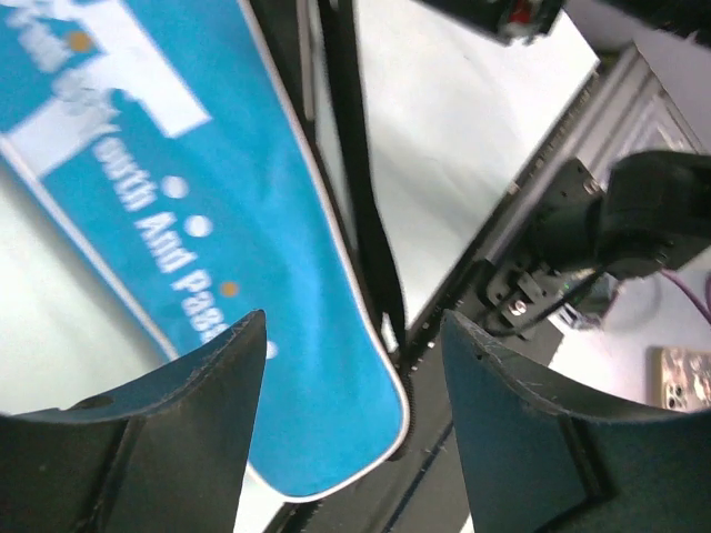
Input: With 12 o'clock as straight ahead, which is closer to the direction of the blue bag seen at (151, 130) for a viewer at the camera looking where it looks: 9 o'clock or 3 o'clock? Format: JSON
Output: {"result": "9 o'clock"}
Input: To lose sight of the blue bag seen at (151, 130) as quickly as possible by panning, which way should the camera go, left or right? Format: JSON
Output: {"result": "right"}
